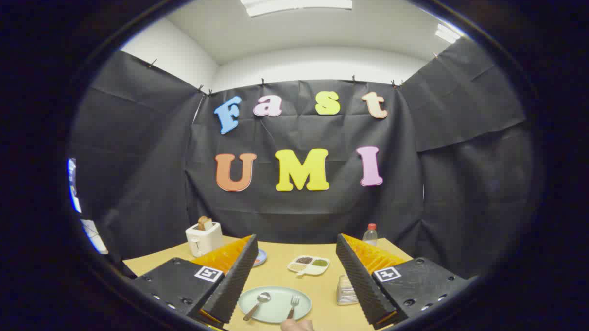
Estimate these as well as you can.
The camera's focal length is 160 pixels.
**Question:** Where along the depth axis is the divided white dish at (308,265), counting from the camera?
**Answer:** About 52.0 cm from the camera.

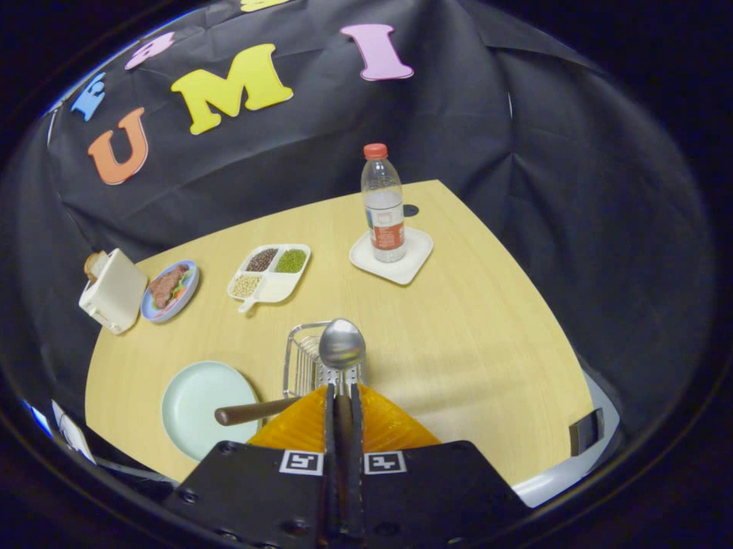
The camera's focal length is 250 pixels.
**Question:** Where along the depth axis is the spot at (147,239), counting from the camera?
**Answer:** About 66.8 cm from the camera.

